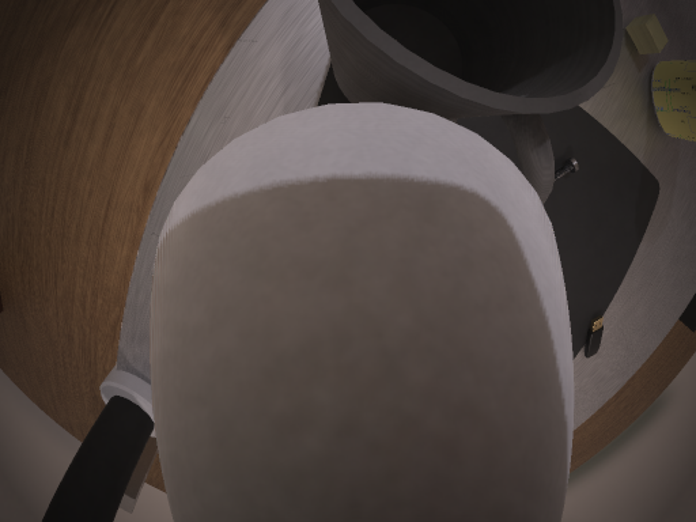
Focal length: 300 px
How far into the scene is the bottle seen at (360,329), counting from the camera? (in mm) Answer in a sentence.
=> The camera sees the bottle seen at (360,329) at a depth of 14 millimetres.
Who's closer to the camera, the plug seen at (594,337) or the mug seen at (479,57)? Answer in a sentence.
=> Of the plug seen at (594,337) and the mug seen at (479,57), the lower depth value goes to the mug.
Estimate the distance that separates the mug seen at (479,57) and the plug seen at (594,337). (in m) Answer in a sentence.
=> The segment joining the mug seen at (479,57) and the plug seen at (594,337) has a length of 0.251 metres.
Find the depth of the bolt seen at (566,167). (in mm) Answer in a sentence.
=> The camera is separated from the bolt seen at (566,167) by 142 millimetres.
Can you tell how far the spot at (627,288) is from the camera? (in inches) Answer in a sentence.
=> The spot at (627,288) has a depth from the camera of 7.4 inches.
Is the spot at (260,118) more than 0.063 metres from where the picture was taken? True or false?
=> True.
